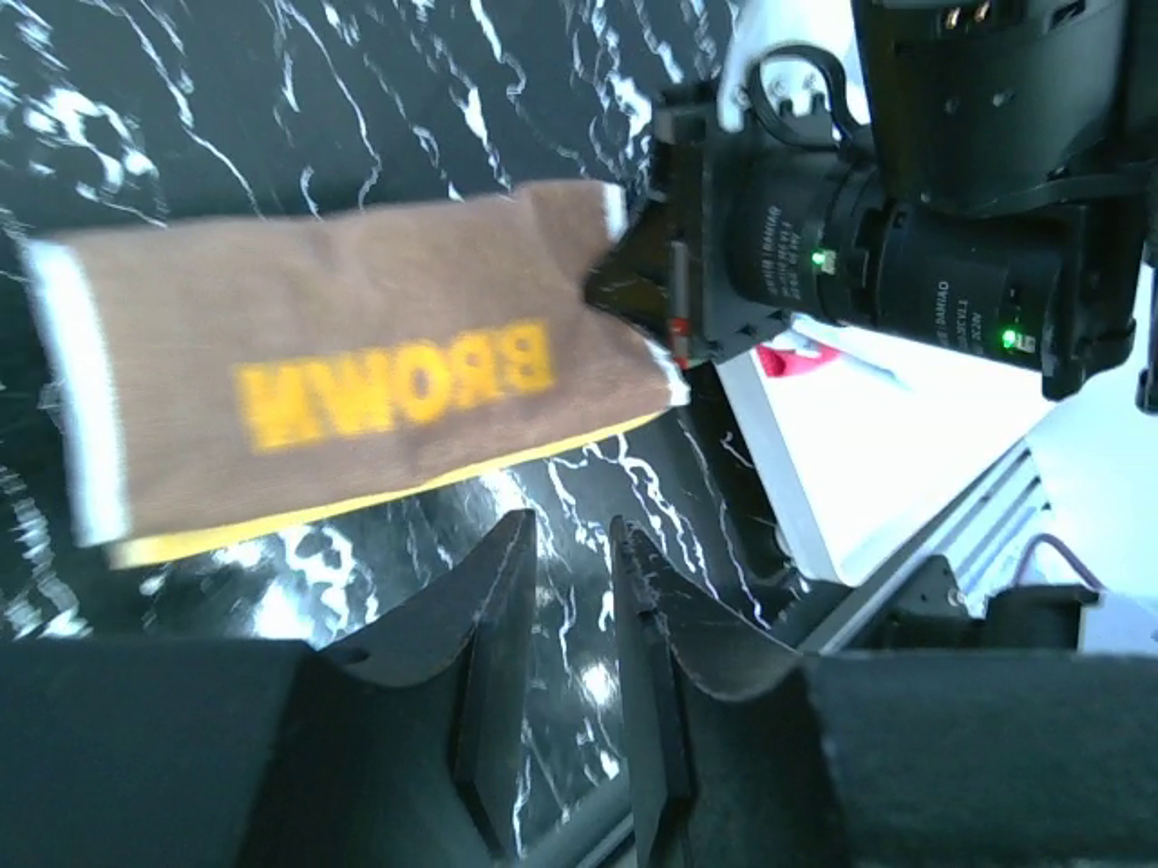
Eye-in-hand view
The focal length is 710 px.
(1) Tell me if the towel near (x=266, y=375) is wider than 6 cm. Return a boolean.
Solution: True
(2) Tell me how long the towel near (x=266, y=375) is, end to end. Roughly is fine.
Solution: Approx. 21 cm
